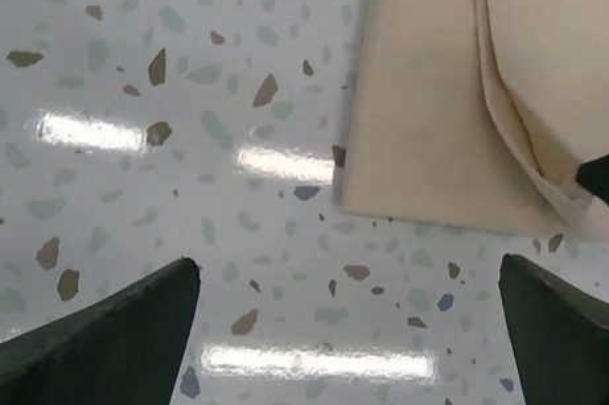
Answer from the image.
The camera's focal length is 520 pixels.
Is the cloth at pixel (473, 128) on the left or right of the gripper as seen in the photo?
Right.

How much reach is still needed along the approach axis to get level with the cloth?
20.9 cm.

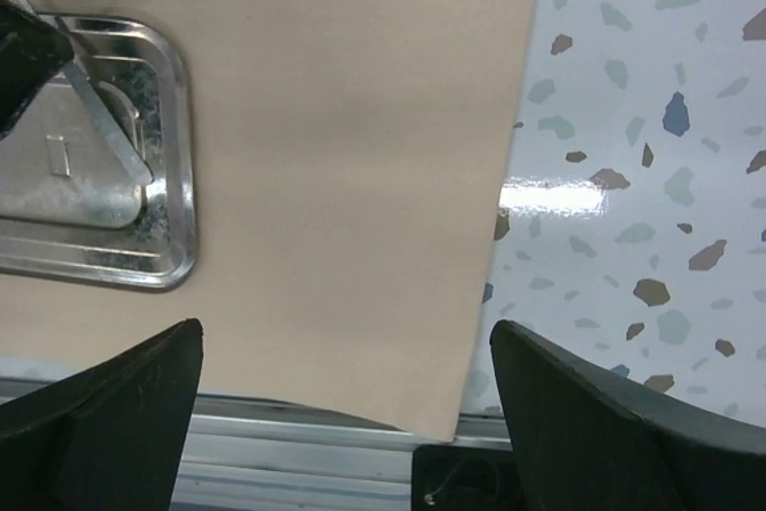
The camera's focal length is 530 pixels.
Is the tray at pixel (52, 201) on the left or right of the gripper as seen in the photo?
Left.

How much reach is still needed along the approach axis to get level with the tray?
16.6 cm.

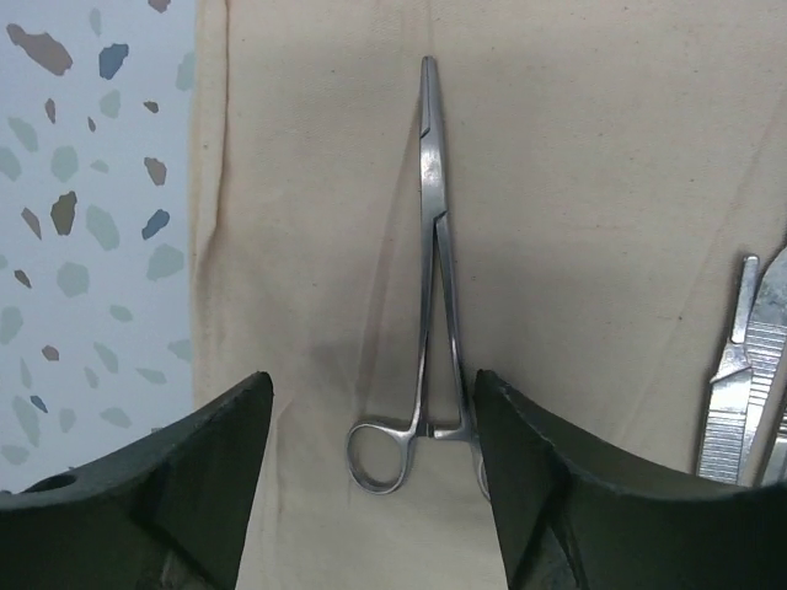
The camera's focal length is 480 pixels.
Is the cloth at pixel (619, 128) on the left or right of the gripper as seen in the photo?
Right.

How much reach is still needed along the approach axis to get level with the cloth?
3.1 cm.

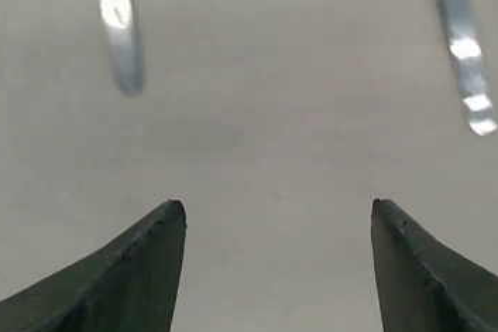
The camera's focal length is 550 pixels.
Is the tweezers at pixel (456, 10) on the left or right of the gripper as seen in the photo?
Right.

How much reach is still needed along the approach axis to get level with the tweezers at pixel (456, 10)?
10.1 cm.

